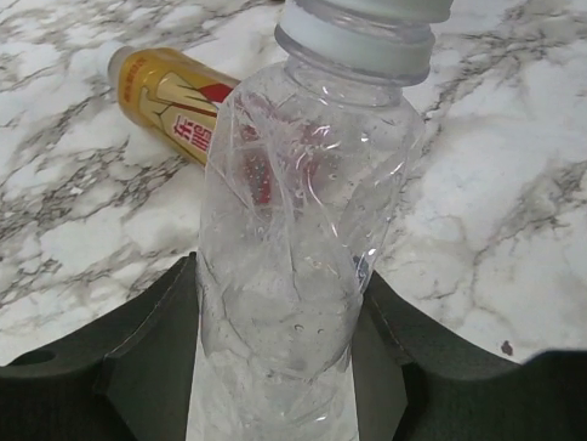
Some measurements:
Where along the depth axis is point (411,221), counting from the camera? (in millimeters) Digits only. 346
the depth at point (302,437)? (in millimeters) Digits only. 141
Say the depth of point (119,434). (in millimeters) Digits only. 75
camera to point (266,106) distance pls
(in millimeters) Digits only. 101
